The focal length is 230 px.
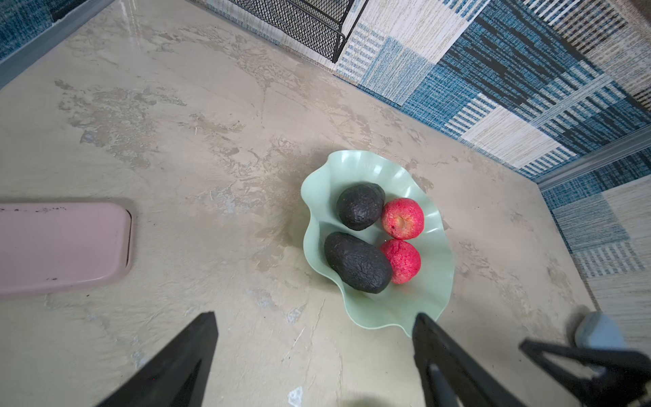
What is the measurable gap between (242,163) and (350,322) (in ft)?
0.797

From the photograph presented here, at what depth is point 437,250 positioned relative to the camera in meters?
0.327

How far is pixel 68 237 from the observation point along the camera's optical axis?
0.625 feet

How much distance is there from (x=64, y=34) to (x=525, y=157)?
1.057 m

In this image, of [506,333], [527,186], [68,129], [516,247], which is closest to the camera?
[68,129]

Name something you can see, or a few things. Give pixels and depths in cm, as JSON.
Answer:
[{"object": "bowl", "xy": [436, 309], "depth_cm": 26.9}, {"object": "pink case", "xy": [60, 246], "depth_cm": 18.6}]

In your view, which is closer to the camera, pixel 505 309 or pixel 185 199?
pixel 185 199

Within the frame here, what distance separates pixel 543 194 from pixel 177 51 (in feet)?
3.533

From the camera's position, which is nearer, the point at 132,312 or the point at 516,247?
the point at 132,312

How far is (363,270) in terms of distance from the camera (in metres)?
0.269

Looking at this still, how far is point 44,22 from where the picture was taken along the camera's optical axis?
0.335 m

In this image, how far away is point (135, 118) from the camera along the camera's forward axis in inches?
11.38

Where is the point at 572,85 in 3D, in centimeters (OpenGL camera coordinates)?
(59.4, 23.7, -52.2)

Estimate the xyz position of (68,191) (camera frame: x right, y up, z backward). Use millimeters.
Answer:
(-246, 4, -228)

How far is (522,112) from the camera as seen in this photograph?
0.583 meters

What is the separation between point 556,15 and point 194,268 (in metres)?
0.726

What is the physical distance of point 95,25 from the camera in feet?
1.067

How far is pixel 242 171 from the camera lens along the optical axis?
12.51 inches
